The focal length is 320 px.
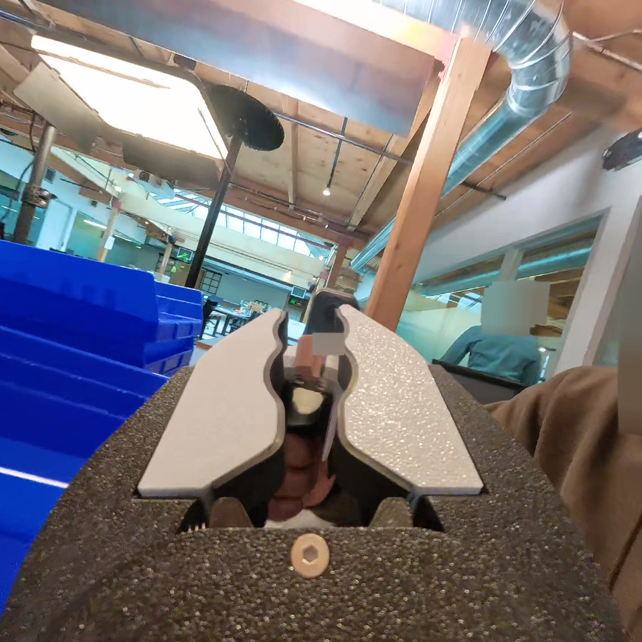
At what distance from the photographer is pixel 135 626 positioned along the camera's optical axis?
40mm

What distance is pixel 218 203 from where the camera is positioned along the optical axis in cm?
157.1

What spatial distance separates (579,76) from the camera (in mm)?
1946

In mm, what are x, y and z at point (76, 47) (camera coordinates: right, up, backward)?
(-380, 423, -512)

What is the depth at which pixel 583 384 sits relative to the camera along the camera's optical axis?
1.108 ft

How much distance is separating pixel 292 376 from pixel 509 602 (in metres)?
0.135

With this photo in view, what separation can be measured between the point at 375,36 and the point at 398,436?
105.40 inches

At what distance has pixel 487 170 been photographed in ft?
11.924

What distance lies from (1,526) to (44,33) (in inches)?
28.50

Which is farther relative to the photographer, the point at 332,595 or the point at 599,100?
the point at 599,100

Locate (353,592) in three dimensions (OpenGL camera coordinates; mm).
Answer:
(5, -38, -44)

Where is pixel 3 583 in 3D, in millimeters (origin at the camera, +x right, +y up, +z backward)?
(-138, -114, -131)

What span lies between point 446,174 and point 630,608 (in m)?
2.018

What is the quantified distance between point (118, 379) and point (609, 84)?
112.01 inches

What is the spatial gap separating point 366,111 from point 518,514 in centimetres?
244.1

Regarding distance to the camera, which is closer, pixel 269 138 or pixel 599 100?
pixel 269 138

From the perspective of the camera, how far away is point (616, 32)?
78.43 inches

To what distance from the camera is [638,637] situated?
0.670 ft

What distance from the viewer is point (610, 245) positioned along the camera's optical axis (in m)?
2.113

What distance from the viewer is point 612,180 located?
89.69 inches

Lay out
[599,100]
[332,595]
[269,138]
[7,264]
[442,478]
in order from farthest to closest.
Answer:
[599,100]
[269,138]
[7,264]
[442,478]
[332,595]

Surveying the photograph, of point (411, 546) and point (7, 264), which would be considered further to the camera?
point (7, 264)

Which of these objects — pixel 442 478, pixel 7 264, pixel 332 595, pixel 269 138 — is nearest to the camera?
pixel 332 595
